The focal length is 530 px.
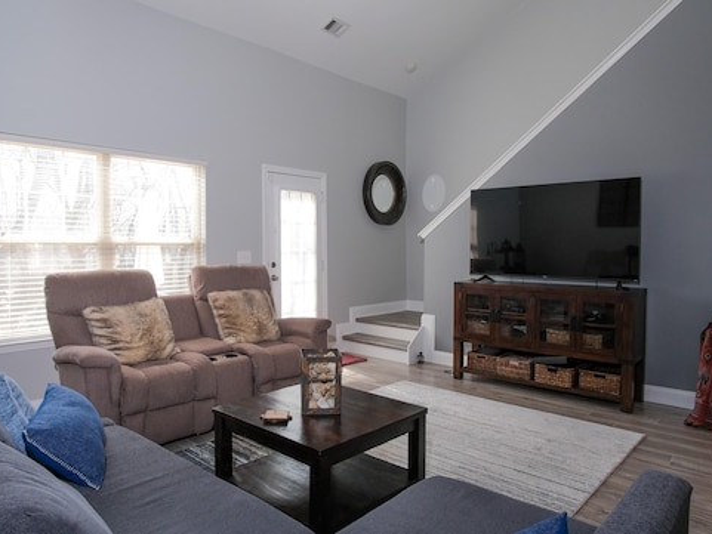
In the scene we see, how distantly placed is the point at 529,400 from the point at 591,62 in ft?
11.8

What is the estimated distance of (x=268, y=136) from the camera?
528 centimetres

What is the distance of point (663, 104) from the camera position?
4.17 m

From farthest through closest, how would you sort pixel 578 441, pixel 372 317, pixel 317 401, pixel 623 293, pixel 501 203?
pixel 372 317 > pixel 501 203 > pixel 623 293 > pixel 578 441 > pixel 317 401

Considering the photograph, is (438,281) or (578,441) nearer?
(578,441)

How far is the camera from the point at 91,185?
400cm

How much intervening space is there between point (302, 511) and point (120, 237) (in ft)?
9.80

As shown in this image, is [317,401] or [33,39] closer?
[317,401]

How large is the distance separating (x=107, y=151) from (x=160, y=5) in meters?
1.33

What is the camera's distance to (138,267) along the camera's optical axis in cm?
434

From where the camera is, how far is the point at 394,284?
6.95 m

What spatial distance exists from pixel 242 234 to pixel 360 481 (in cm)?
319

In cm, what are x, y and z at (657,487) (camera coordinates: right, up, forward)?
(68, -50, 124)

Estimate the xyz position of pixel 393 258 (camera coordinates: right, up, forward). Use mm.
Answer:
(473, 117, 6927)

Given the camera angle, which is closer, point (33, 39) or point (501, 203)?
point (33, 39)

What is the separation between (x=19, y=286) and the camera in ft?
11.9

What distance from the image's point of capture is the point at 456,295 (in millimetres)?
4804

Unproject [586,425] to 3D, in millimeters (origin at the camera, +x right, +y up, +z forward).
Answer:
(1541, -1063, 3655)

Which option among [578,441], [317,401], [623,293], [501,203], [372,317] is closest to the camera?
[317,401]

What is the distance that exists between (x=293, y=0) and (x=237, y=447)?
389cm

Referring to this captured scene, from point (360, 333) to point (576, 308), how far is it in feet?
8.81

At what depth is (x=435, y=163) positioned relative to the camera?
22.4ft

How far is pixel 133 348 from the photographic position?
10.6 ft
